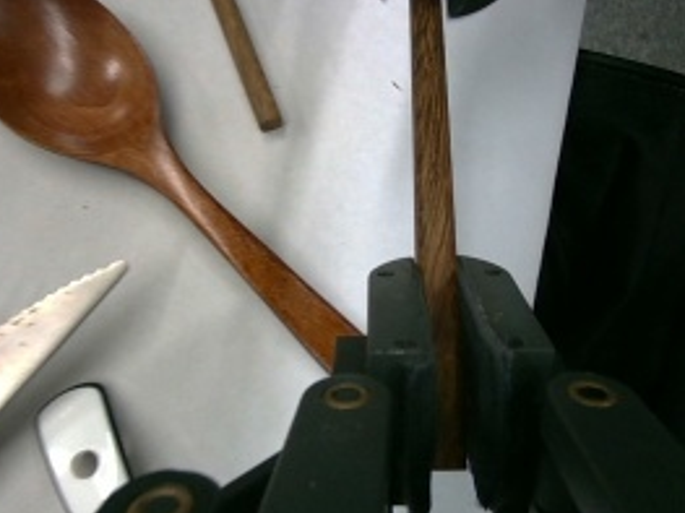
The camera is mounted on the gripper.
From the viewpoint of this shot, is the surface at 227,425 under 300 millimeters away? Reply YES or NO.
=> YES
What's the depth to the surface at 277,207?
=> 166 millimeters
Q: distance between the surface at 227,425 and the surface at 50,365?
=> 48 millimeters
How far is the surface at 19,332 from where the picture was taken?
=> 132 millimeters
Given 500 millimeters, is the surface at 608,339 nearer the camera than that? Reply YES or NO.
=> YES
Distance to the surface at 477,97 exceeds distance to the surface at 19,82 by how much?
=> 27 millimeters
